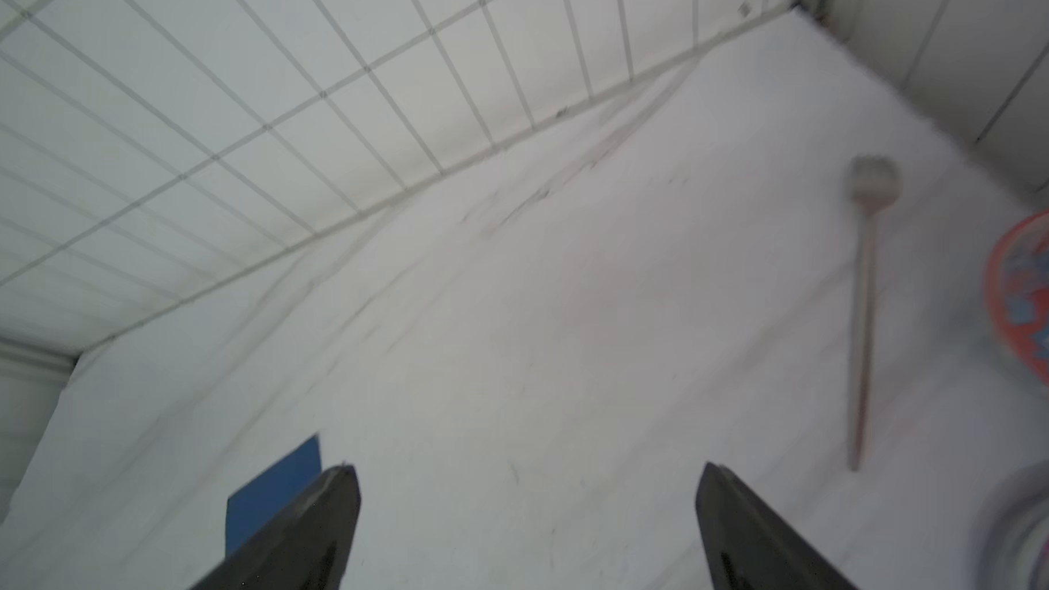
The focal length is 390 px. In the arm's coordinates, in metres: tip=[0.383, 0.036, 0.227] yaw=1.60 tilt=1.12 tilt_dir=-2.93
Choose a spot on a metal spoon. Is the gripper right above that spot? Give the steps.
Metal spoon: at (864, 310)
Going straight down, the gripper lands at: (646, 537)
Error right in the picture ≈ 0.169 m
Error up in the picture ≈ 0.120 m
Picture right, in the arm's axes = (cos(yaw), sin(yaw)) = (cos(1.60), sin(1.60)) = (-0.029, 1.000)
Picture up, in the arm's axes = (-sin(yaw), cos(yaw)) = (-1.000, -0.029)
Move = error right × picture right + error up × picture up = 0.169 × (-0.029, 1.000) + 0.120 × (-1.000, -0.029) = (-0.125, 0.166) m
Goal = tip + move = (0.383, 0.036) + (-0.125, 0.166) = (0.258, 0.202) m
Length of the move = √((-0.125)² + 0.166²) = 0.208 m
Lined up (within 0.02 m)? 0.208 ≥ 0.02, so no
